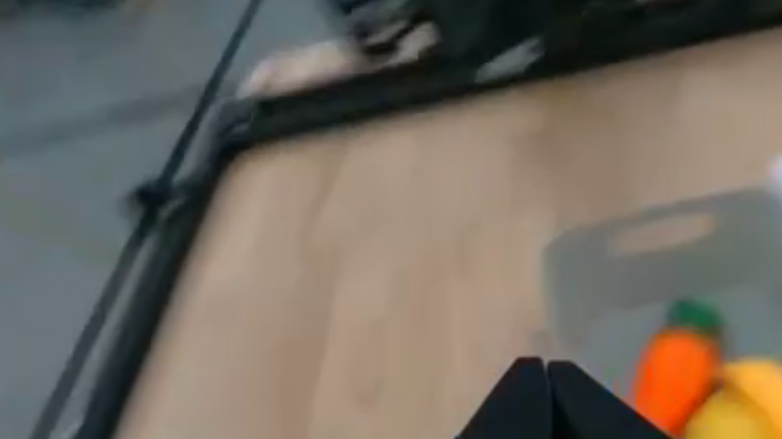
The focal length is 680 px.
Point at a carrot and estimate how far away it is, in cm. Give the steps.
Position in the image: (678, 375)
Endpoints: (648, 344), (714, 388)
Size in pixels = √((714 - 648)² + (388 - 344)²) = 79 px
True size ≈ 4.1 cm
Distance from the camera = focal length × true size / size in pixels = 680 × 4.1 / 79 = 35.3 cm
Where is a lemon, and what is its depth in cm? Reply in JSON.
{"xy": [728, 435], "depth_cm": 31.9}
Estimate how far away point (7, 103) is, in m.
3.17
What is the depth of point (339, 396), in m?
0.45
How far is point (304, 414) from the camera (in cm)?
45.1
